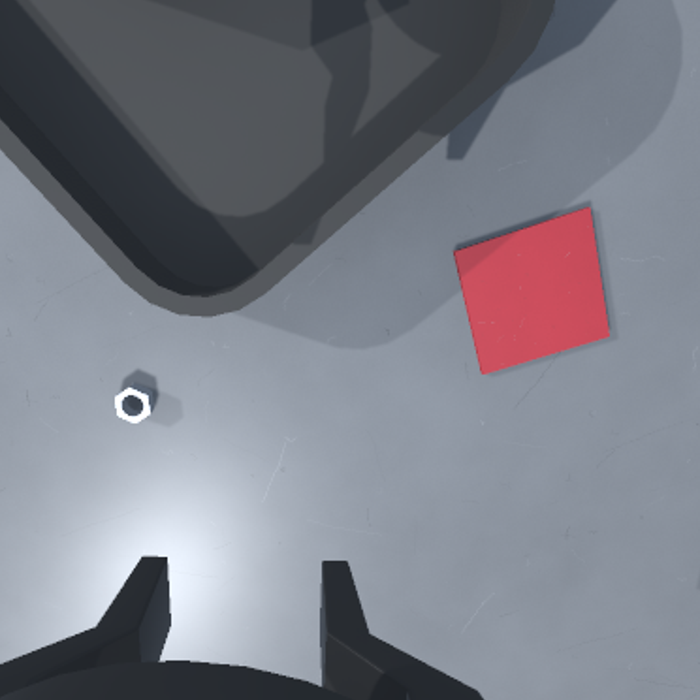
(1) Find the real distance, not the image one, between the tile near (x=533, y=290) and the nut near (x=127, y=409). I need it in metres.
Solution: 0.159 m.
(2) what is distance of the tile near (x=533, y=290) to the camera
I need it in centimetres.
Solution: 21.3 cm.
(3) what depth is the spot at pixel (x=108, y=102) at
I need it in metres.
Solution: 0.186 m.
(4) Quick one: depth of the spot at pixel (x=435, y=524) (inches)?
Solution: 9.2 in.
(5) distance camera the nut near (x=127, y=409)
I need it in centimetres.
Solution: 20.9 cm.
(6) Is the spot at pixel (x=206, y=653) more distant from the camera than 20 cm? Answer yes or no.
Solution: Yes.
